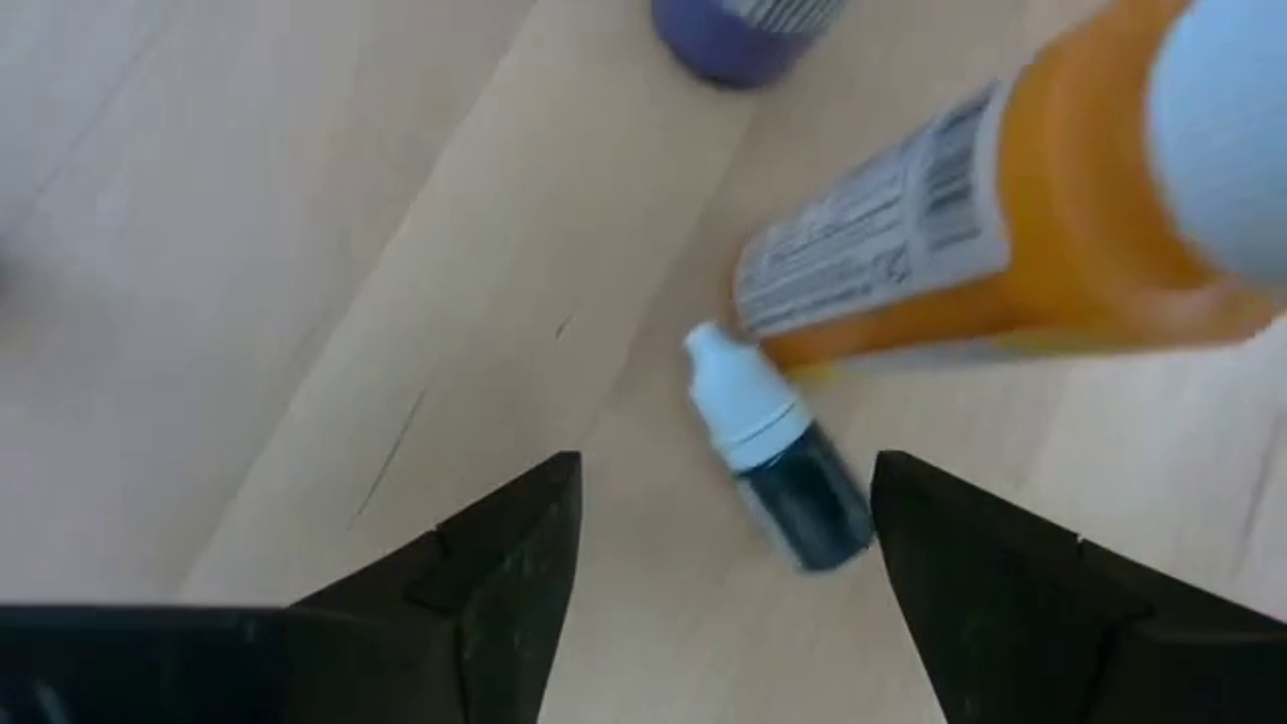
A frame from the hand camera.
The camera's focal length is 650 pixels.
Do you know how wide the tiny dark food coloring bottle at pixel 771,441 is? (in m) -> 0.017 m
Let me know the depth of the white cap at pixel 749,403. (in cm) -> 11.6 cm
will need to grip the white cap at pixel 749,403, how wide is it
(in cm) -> 1.5 cm
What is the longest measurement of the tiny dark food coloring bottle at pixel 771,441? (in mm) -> 50 mm
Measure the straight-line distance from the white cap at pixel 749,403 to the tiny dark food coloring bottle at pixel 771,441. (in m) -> 0.008 m
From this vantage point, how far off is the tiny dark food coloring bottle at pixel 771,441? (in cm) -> 11.4 cm
